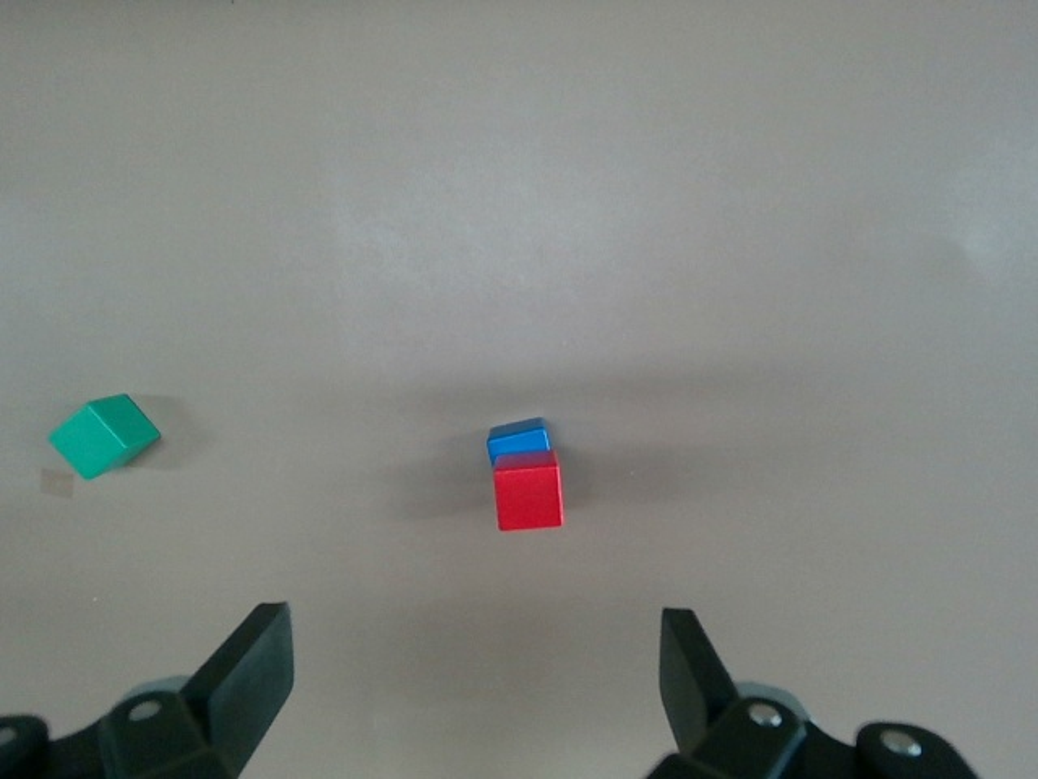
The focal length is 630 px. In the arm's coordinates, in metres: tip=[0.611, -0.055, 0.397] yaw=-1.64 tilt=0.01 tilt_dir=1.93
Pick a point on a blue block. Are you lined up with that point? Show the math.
Blue block: at (519, 440)
Going straight down, the gripper lands at: (511, 405)
Gap right in the picture ~ 0.008 m
Gap up in the picture ~ -0.024 m
Picture right, in the arm's axes = (cos(yaw), sin(yaw)) = (cos(-1.64), sin(-1.64)) = (-0.069, -0.998)
Picture up, in the arm's axes = (-sin(yaw), cos(yaw)) = (0.998, -0.069)
Move = gap right * picture right + gap up * picture up = 0.008 * (-0.069, -0.998) + (-0.024) * (0.998, -0.069) = (-0.025, -0.006) m
New position = tip + move = (0.611, -0.055) + (-0.025, -0.006) = (0.586, -0.061) m
Distance to move = sqrt((-0.025)**2 + (-0.006)**2) = 0.026 m
Lined up (within 0.02 m)? 0.026 >= 0.02, so no
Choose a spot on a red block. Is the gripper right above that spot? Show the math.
Red block: at (526, 492)
Going straight down, the gripper lands at: (511, 405)
Gap right in the picture ~ 0.013 m
Gap up in the picture ~ -0.052 m
Picture right, in the arm's axes = (cos(yaw), sin(yaw)) = (cos(-1.64), sin(-1.64)) = (-0.069, -0.998)
Picture up, in the arm's axes = (-sin(yaw), cos(yaw)) = (0.998, -0.069)
Move = gap right * picture right + gap up * picture up = 0.013 * (-0.069, -0.998) + (-0.052) * (0.998, -0.069) = (-0.053, -0.009) m
New position = tip + move = (0.611, -0.055) + (-0.053, -0.009) = (0.558, -0.064) m
Distance to move = sqrt((-0.053)**2 + (-0.009)**2) = 0.054 m
Lined up (within 0.02 m)? 0.054 >= 0.02, so no
